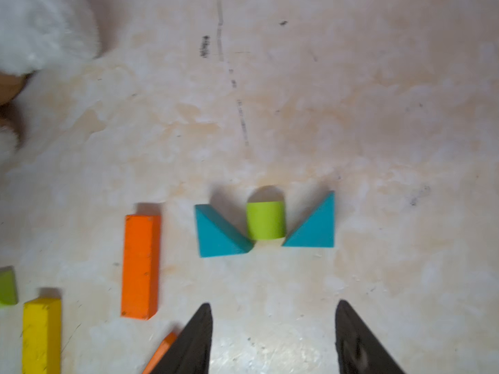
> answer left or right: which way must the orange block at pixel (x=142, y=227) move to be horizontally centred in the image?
Right.
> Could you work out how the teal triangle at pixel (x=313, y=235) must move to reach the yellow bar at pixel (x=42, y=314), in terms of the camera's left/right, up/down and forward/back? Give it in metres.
Left: 0.263 meters; down: 0.082 meters; forward: 0.047 meters.
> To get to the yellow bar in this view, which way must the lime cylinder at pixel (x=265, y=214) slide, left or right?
Left.
